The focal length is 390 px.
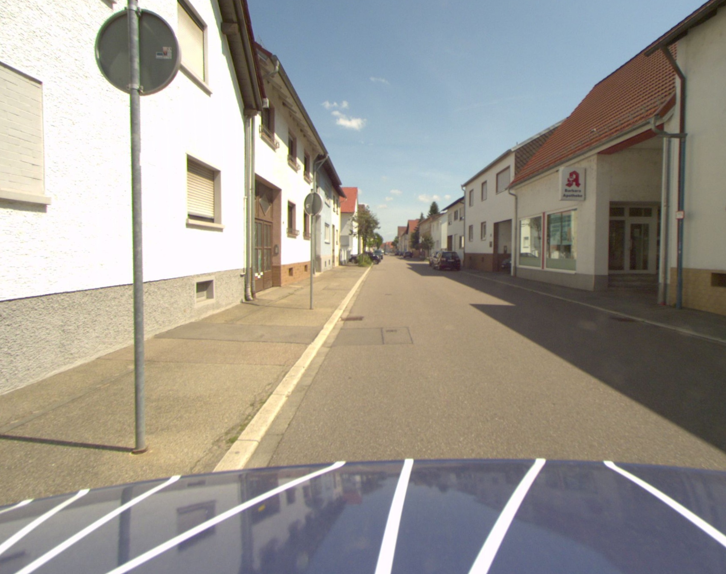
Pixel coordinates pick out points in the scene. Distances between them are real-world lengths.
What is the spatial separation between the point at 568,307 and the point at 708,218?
4218 millimetres

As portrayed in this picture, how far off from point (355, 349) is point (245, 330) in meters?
2.65

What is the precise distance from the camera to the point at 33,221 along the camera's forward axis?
4.53 meters

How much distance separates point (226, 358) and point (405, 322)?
13.8ft

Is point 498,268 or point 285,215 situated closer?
point 285,215

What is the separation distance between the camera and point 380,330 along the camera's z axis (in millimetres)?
8335

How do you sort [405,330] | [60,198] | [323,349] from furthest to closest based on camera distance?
[405,330] → [323,349] → [60,198]

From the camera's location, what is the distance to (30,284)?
15.0ft

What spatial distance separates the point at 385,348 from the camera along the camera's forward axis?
22.1ft

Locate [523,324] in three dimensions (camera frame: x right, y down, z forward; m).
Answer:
(3.68, 0.85, 8.46)

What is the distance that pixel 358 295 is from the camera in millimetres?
14626

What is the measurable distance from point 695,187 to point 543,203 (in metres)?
9.15

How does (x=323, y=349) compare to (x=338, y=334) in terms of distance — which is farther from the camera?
(x=338, y=334)

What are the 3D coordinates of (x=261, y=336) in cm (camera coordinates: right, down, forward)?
(-183, 90, 763)

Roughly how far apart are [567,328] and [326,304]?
6774 mm

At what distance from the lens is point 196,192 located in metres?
8.50

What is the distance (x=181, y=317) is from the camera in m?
7.73

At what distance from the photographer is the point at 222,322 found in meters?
8.89

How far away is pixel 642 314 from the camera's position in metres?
9.48

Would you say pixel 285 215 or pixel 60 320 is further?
pixel 285 215

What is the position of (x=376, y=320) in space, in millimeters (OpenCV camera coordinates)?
(400, 793, 9482)

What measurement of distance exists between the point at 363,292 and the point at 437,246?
47.7m

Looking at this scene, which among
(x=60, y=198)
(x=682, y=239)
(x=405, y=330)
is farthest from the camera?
(x=682, y=239)
